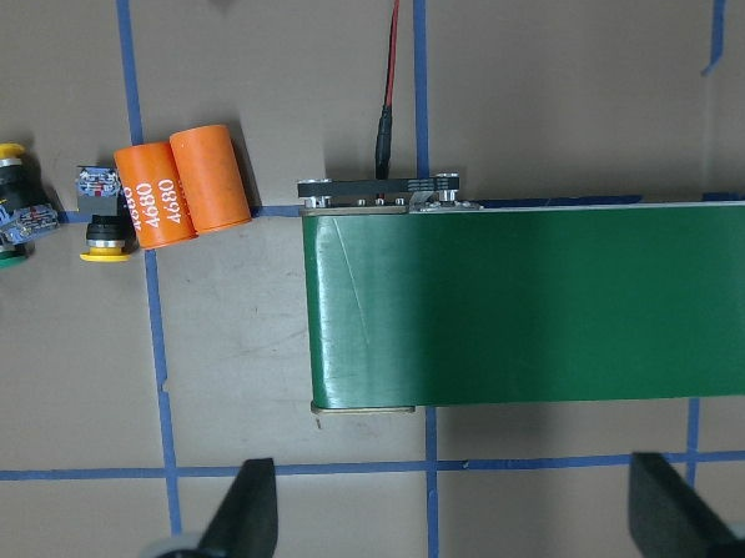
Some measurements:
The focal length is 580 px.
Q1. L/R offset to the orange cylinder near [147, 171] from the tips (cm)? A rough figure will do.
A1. Left by 21 cm.

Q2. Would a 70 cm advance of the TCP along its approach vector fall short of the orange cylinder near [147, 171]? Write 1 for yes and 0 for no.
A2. 0

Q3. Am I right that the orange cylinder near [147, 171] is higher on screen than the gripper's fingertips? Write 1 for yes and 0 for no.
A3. 1.

